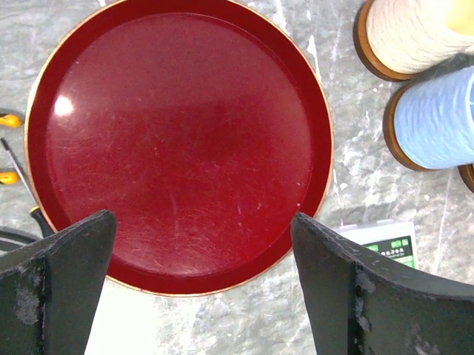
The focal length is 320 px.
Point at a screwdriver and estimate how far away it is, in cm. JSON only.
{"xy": [21, 174], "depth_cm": 30.5}
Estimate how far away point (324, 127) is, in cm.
34.3
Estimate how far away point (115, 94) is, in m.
0.324
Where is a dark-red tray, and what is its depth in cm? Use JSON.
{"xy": [179, 133], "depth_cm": 33.4}
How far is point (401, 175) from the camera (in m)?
0.381
